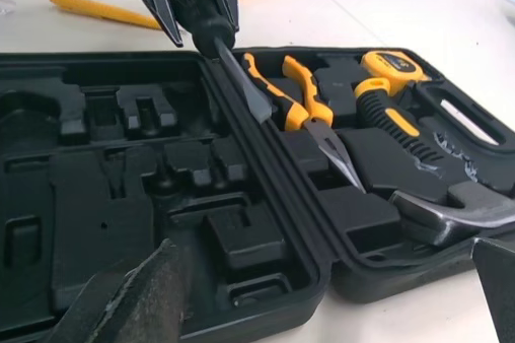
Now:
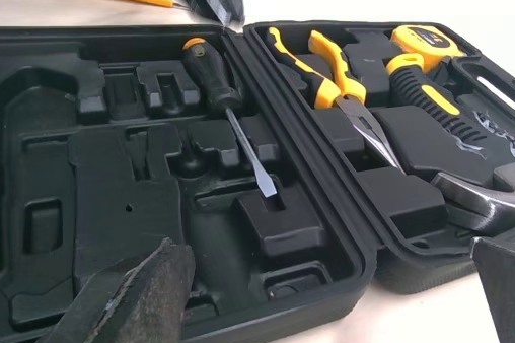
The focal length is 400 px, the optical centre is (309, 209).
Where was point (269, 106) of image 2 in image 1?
[240, 128]
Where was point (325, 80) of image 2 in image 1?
[295, 104]
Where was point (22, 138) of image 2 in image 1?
[5, 159]
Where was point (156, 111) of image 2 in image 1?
[134, 132]
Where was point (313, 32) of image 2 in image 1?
[287, 58]
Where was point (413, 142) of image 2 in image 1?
[373, 162]
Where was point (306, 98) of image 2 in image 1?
[276, 121]
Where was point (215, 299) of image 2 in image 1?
hidden
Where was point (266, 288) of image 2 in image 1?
[231, 299]
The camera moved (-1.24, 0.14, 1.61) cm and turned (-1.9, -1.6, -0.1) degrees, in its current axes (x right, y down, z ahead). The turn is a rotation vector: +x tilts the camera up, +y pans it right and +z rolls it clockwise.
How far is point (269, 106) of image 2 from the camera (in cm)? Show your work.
Same point in image 1: (240, 128)
Lens distortion: small
Corrected for the turn = (240, 128) rotated by (1.9, 1.6, 0.1) degrees = (251, 114)
Disparity in x = 251 − 269 = -18 px
Pixels from centre = 251 − 309 = -58 px
Depth = (focal length × move right − pixels from centre × move ahead) / disparity = (400 × (-1.24) − (-58) × 1.61) / (-18) = (-496 − (-93.38)) / (-18) = -402.62 / (-18) = 22.4 cm
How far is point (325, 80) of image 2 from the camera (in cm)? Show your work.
Same point in image 1: (295, 104)
Lens distortion: small
Corrected for the turn = (295, 104) rotated by (1.9, 1.6, 0.1) degrees = (306, 90)
Disparity in x = 306 − 325 = -19 px
Pixels from centre = 306 − 309 = -3 px
Depth = (focal length × move right − pixels from centre × move ahead) / disparity = (400 × (-1.24) − (-3) × 1.61) / (-19) = (-496 − (-4.83)) / (-19) = -491.17 / (-19) = 25.9 cm
